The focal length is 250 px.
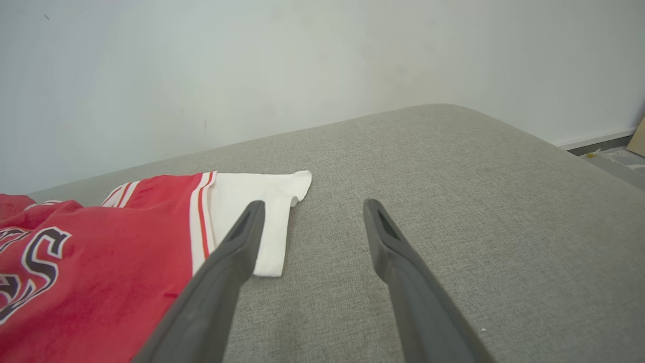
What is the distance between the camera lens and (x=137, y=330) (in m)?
0.136

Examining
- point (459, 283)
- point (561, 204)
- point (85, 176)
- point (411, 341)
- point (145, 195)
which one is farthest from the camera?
point (85, 176)

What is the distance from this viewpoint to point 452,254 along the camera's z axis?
0.171 meters

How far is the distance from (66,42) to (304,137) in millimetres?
467

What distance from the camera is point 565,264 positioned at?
0.153m

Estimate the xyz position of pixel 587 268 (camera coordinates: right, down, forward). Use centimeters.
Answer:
(16.8, 4.4, 14.9)

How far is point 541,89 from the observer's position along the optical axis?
581mm

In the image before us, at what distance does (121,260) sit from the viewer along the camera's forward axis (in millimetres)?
159

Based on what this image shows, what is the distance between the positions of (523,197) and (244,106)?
49.6 cm

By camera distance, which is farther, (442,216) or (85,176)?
(85,176)

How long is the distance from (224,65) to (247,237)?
0.497 meters

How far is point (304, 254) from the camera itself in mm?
186

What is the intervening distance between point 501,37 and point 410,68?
0.669 ft

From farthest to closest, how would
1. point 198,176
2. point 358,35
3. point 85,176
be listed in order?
1. point 85,176
2. point 358,35
3. point 198,176

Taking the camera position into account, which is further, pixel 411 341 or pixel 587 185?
pixel 587 185

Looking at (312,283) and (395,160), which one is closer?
(312,283)

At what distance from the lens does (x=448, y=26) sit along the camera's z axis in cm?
48.8

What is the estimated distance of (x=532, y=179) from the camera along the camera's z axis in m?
0.221

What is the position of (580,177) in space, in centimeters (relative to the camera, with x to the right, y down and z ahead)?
(23.3, -2.0, 21.5)

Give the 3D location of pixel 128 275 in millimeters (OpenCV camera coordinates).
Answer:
(-125, 48, 155)

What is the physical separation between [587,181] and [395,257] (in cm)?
25.1

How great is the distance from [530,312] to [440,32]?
550mm

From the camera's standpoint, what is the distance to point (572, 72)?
56.7 centimetres
